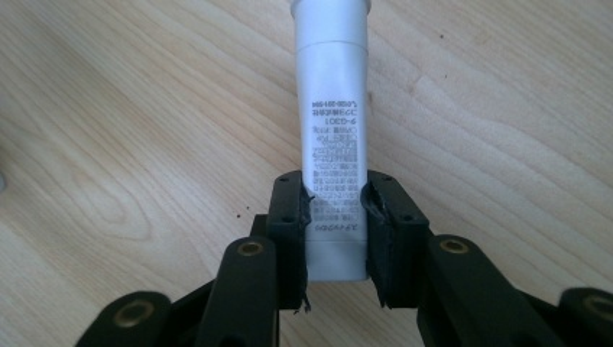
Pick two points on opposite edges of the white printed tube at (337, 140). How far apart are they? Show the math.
Actual size: about 1.5 cm
Edges: (302, 140), (365, 140)
Apparent size = 365 - 302 = 63 px
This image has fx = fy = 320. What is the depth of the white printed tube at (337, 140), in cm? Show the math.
Depth = focal length * actual size / apparent size = 320 * 1.5 / 63 = 7.6 cm
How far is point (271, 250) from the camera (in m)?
0.067
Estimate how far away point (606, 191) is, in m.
0.122
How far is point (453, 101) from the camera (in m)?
0.129
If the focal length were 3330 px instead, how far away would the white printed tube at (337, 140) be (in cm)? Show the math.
Depth = focal length * actual size / apparent size = 3330 * 1.5 / 63 = 79.3 cm
